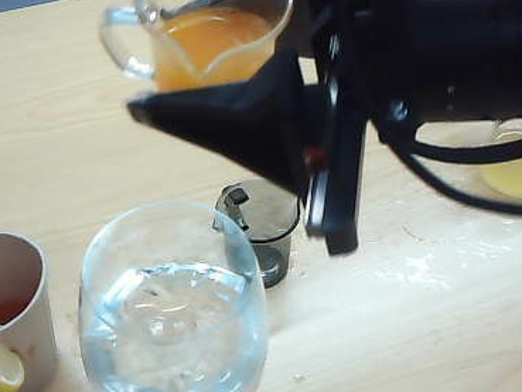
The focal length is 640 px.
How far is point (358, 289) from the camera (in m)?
0.47
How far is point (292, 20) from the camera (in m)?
0.26
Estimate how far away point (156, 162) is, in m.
0.56
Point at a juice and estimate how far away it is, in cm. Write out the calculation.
Position in the image: (207, 33)
Edge pixels: (154, 54), (265, 37)
Size in the image = sqrt((265 - 154)**2 + (54 - 37)**2) = 112 px
True size ~ 4.4 cm
Distance from the camera = focal length * true size / size in the image = 640 * 4.4 / 112 = 25.1 cm
